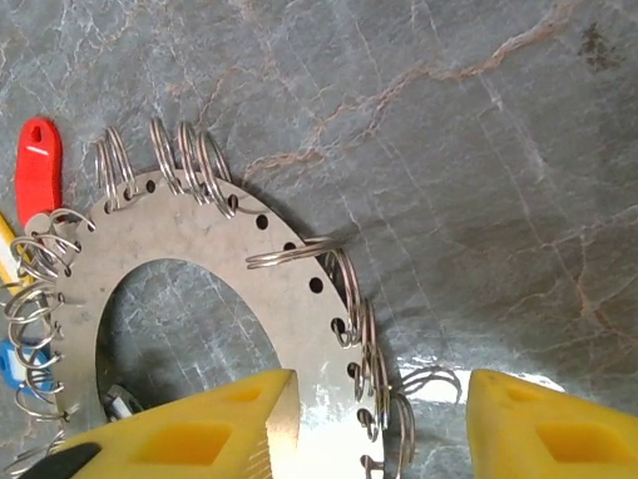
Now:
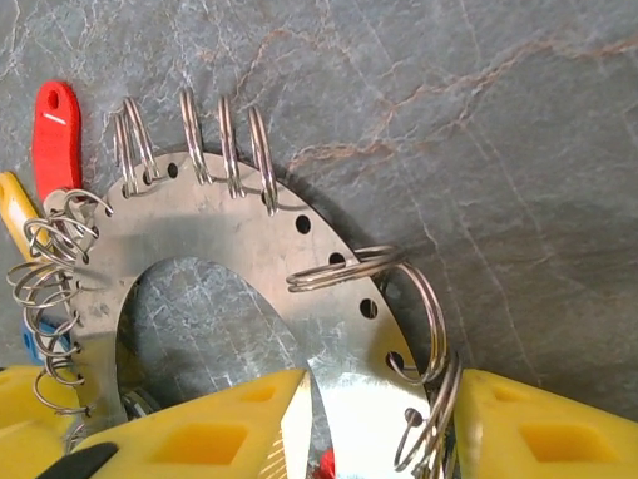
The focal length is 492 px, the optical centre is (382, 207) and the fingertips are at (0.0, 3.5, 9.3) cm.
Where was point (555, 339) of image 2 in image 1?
[449, 290]
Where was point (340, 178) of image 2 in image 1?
[284, 181]
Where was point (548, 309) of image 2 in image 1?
[442, 267]
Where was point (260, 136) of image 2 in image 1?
[216, 152]
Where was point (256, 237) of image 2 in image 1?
[223, 236]
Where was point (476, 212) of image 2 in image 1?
[386, 198]
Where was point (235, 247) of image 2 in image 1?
[205, 247]
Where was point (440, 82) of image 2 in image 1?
[354, 101]
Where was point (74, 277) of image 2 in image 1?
[55, 291]
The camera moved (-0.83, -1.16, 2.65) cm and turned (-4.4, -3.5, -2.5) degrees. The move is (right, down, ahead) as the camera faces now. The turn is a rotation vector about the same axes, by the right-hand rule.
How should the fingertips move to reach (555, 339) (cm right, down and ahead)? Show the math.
Match in image 1: (449, 290)
Lens distortion: small
Without the rotation = (449, 290) rotated by (4.4, 3.5, 2.5) degrees = (476, 256)
Parallax in y = 256 − 339 = -83 px
Pixels from centre = 256 − 207 = 49 px
Depth = (focal length × move down − pixels from centre × move ahead) ÷ parallax = (492 × (-1.16) − 49 × 2.65) ÷ (-83) = (-570.72 − 129.85) ÷ (-83) = -700.57 ÷ (-83) = 8.4 cm
Right of the camera = (x − centre x) × depth ÷ focal length = (555 − 382) × 8.4 ÷ 492 = 3.0 cm
Down from the camera = (y − centre y) × depth ÷ focal length = (339 − 207) × 8.4 ÷ 492 = 2.3 cm
Offset = (right, down, depth) − fingertips = (3.0, 2.3, 8.4) − (0.0, 3.5, 9.3) = (3.0, -1.2, -0.9) cm
If I closed now, would that point be between the fingertips? maybe
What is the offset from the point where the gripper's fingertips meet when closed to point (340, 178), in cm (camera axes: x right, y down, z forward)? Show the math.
Match in image 1: (284, 181)
Lens distortion: small
Without the rotation = (284, 181) rotated by (4.4, 3.5, 2.5) degrees = (316, 140)
Parallax in y = 140 − 178 = -38 px
Pixels from centre = 140 − 207 = -67 px
Depth = (focal length × move down − pixels from centre × move ahead) ÷ parallax = (492 × (-1.16) − (-67) × 2.65) ÷ (-38) = (-570.72 − (-177.55)) ÷ (-38) = -393.17 ÷ (-38) = 10.3 cm
Right of the camera = (x − centre x) × depth ÷ focal length = (340 − 382) × 10.3 ÷ 492 = -0.9 cm
Down from the camera = (y − centre y) × depth ÷ focal length = (178 − 207) × 10.3 ÷ 492 = -0.6 cm
Offset = (right, down, depth) − fingertips = (-0.9, -0.6, 10.3) − (0.0, 3.5, 9.3) = (-0.9, -4.1, 1.0) cm
If I closed now, would that point be between the fingertips? no
